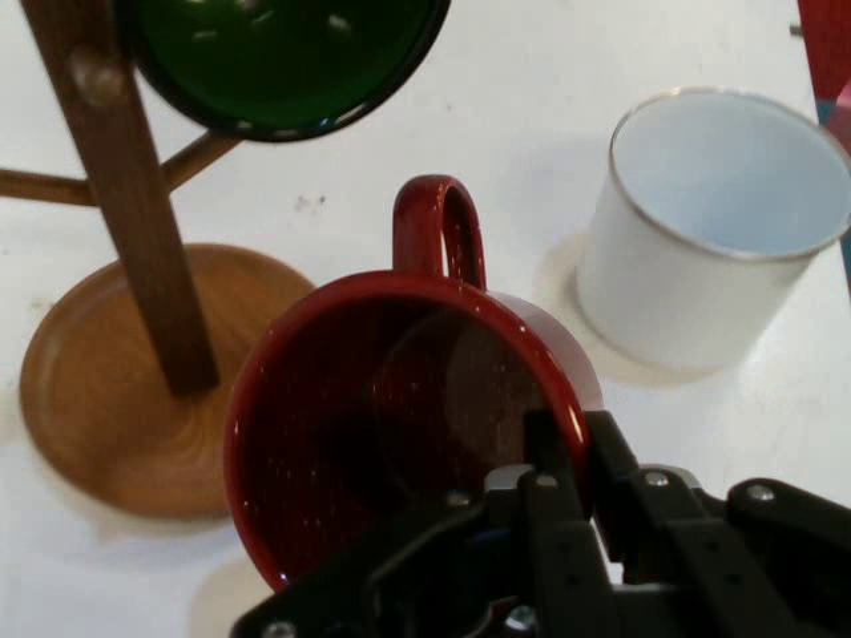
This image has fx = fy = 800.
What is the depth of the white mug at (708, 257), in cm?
37.3
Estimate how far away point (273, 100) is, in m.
0.227
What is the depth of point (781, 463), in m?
0.383
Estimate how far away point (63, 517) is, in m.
0.352
